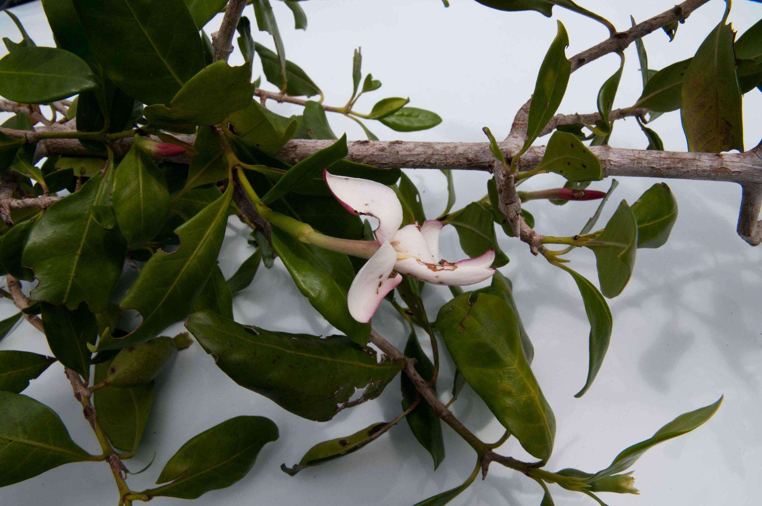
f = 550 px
bigger one among the green leaf at x=293, y=364 and the white petal at x=443, y=272 ... the green leaf
the unopened bud at x=159, y=147_width ... 0.2in
estimated depth of the green leaf at x=293, y=364 ... 9.2in
the white flower observed depth ... 7.7in
the green leaf at x=293, y=364 measured width ... 1.3in
the white petal at x=443, y=272 camera depth ... 7.5in
